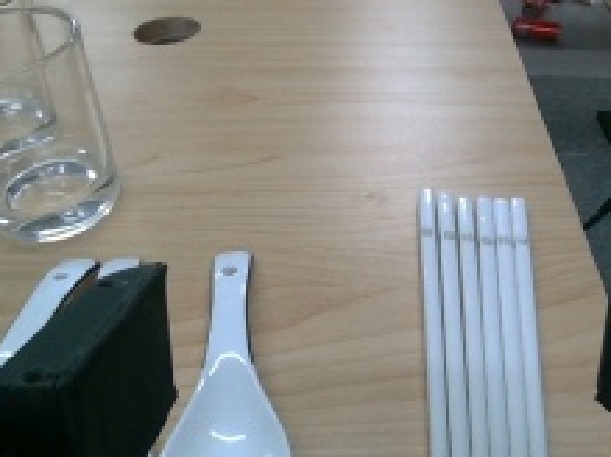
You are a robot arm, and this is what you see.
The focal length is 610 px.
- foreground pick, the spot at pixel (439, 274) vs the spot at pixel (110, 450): the spot at pixel (110, 450)
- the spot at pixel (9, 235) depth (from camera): 29 cm
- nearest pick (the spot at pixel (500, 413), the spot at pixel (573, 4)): the spot at pixel (500, 413)
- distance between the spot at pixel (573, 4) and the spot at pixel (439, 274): 218 cm
